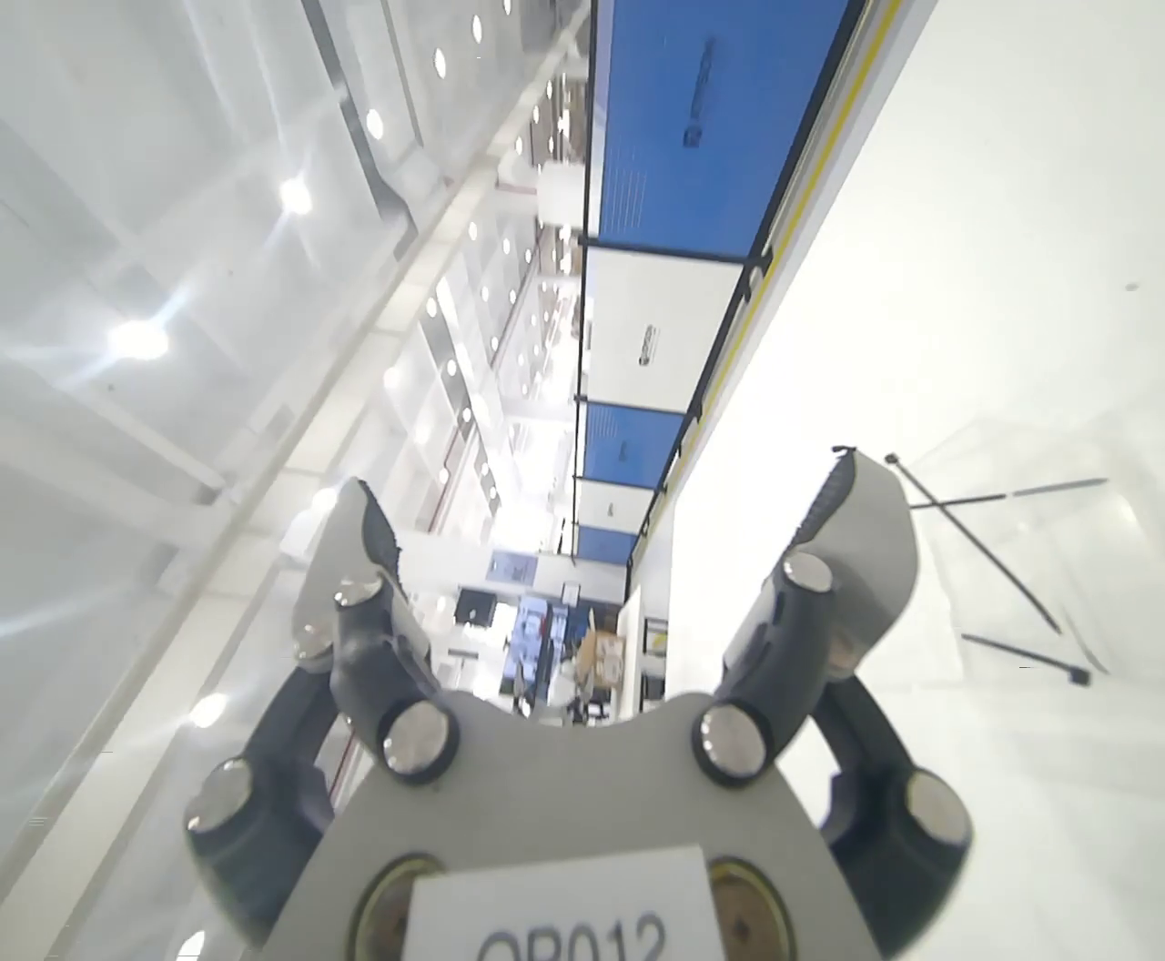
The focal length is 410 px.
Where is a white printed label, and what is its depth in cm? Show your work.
Position in the image: (644, 905)
Endpoints: (411, 904), (712, 904)
Apparent span = 712 - 411 = 301 px
True span ≈ 3.3 cm
Depth = focal length × true span / apparent span = 410 × 3.3 / 301 = 4.5 cm
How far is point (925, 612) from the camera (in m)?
0.220
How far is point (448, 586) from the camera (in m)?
5.434
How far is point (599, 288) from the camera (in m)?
2.631
